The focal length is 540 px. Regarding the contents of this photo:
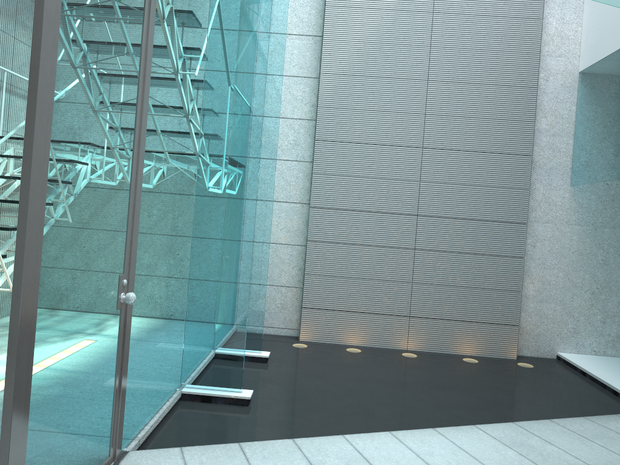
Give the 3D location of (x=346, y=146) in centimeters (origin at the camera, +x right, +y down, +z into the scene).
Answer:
(33, -62, 495)

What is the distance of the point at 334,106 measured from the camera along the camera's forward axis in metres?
4.96

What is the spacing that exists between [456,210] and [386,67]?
146 cm

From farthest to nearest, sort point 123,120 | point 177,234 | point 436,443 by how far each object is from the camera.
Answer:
point 177,234
point 436,443
point 123,120

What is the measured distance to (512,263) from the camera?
488 cm

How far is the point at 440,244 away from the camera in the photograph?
4919 millimetres

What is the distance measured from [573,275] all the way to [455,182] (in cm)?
144

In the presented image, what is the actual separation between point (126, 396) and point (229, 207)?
4.18 ft

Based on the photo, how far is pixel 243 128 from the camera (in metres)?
3.26

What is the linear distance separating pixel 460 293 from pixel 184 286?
274cm

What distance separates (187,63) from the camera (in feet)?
9.50

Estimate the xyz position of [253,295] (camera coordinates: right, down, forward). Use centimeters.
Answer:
(-44, 64, 420)

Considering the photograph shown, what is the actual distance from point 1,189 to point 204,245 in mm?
2401

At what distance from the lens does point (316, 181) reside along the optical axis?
16.3 ft

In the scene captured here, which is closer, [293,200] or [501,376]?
[501,376]

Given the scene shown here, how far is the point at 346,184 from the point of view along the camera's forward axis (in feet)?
16.3

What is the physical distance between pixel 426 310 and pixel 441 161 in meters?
1.37

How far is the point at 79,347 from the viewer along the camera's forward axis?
1871 millimetres

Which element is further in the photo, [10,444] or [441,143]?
[441,143]

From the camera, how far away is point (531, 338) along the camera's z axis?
16.6 ft

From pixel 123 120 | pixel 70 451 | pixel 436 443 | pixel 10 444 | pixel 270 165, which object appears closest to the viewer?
pixel 10 444

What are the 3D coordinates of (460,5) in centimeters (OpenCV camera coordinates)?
(138, -191, 492)
